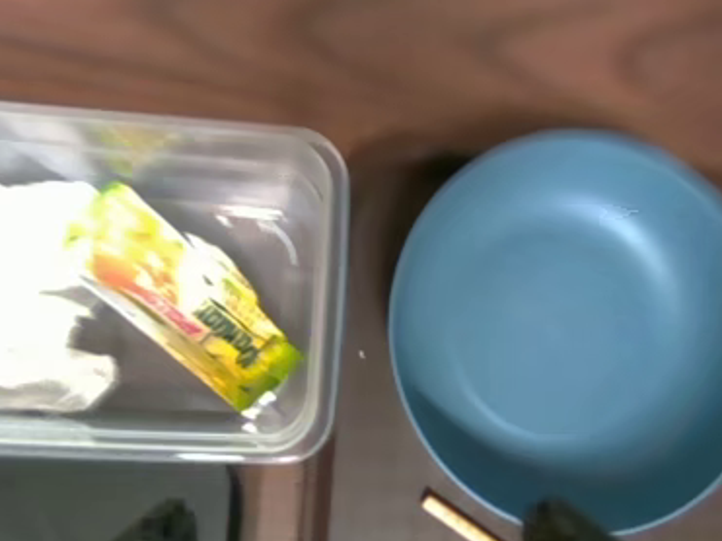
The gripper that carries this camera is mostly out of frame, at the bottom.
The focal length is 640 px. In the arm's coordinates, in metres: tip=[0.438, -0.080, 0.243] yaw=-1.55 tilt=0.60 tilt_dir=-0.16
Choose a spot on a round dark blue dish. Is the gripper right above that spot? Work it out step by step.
Round dark blue dish: at (586, 318)
Where the gripper would land: (302, 444)
Error right in the image ≈ 0.166 m
Error up in the image ≈ 0.063 m
Image right, in the arm's axes = (cos(yaw), sin(yaw)) = (cos(-1.55), sin(-1.55)) = (0.021, -1.000)
Image up, in the arm's axes = (-sin(yaw), cos(yaw)) = (1.000, 0.021)
Move = error right × image right + error up × image up = 0.166 × (0.021, -1.000) + 0.063 × (1.000, 0.021) = (0.066, -0.165) m
Target = tip + move = (0.438, -0.080) + (0.066, -0.165) = (0.504, -0.245) m
Length of the move = √(0.066² + (-0.165)²) = 0.178 m
Lined up (within 0.02 m)? 0.178 ≥ 0.02, so no
